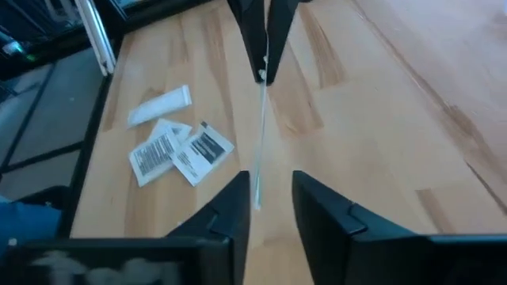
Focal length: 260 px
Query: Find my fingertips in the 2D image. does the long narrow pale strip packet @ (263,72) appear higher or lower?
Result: higher
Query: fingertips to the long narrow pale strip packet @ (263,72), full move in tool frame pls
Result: 0.4 centimetres to the left, then 4.1 centimetres up, then 4.9 centimetres forward
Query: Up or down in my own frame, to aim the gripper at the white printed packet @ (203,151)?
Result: down
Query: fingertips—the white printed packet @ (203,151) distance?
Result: 17.0 centimetres
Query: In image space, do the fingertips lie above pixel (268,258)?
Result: yes
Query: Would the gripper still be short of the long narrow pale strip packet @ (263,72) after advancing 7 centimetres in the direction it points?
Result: no
